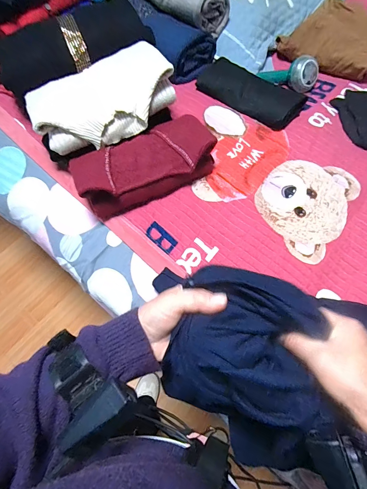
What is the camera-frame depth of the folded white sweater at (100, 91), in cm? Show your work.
Opposite edges: (35, 131), (173, 68)
True span across the line of sight: about 28.4 cm
Apparent span = sqrt((173 - 35)^2 + (131 - 68)^2) = 152 px
Focal length: about 290 px
Depth = focal length * true span / apparent span = 290 * 28.4 / 152 = 54.2 cm
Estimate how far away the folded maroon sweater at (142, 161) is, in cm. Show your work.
Opposite edges: (78, 194), (215, 137)
True span across the line of sight: about 27.9 cm
Apparent span = sqrt((215 - 78)^2 + (194 - 137)^2) = 148 px
Depth = focal length * true span / apparent span = 290 * 27.9 / 148 = 54.7 cm
